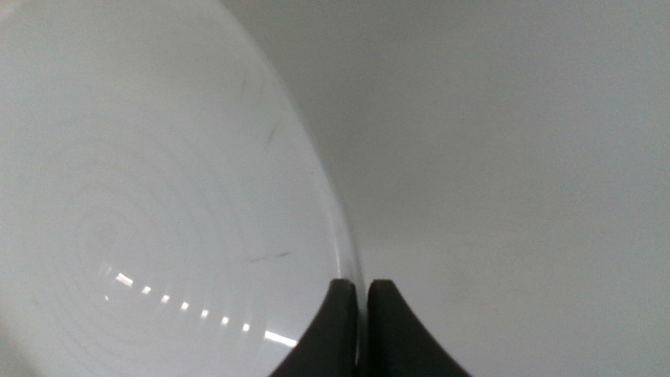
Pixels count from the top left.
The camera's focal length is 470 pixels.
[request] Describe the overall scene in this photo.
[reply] A round, glossy white dish fills much of the left side, resting on a plain pale grey surface. Dark gripper tips poke in from the bottom edge near the dish's rim. The image is dim and slightly blurry.
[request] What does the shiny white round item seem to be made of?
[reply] It looks like glazed ceramic or a glossy plastic.
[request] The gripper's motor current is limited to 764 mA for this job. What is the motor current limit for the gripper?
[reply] 764 mA
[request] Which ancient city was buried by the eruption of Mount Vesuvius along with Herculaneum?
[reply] Pompeii was buried by the eruption in AD 79.
[request] In this picture, how far from the camera is the white bowl near x=157, y=209, in mm? A rough figure will do. Digits only.
[reply] 137
[request] Distance of the white bowl near x=157, y=209 relative to the spot at x=582, y=56, in mm? A rough figure will do. Digits only.
[reply] 185
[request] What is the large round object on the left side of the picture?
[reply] It is a white dish, such as a plate or shallow bowl.
[request] Which object, the spot at x=532, y=137 or the spot at x=302, y=217, has more distance to the camera?
[reply] spot at x=532, y=137
